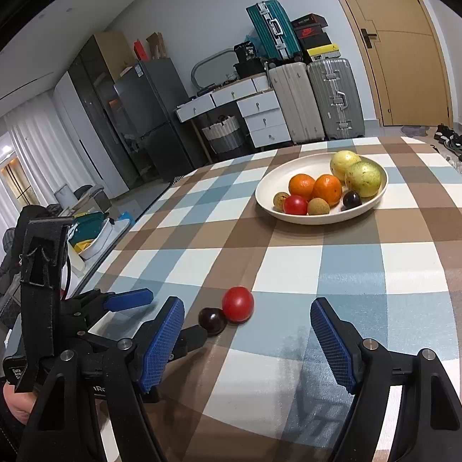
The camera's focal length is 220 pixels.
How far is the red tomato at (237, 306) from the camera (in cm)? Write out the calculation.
Physical size ~ 3.2 cm
Edge pixels: (237, 286), (237, 322)
Size in the image = 322 - 286 = 36 px
Depth = focal length * physical size / size in the image = 220 * 3.2 / 36 = 19.6 cm
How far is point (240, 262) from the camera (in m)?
0.256
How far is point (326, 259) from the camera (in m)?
0.212
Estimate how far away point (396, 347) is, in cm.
12.1
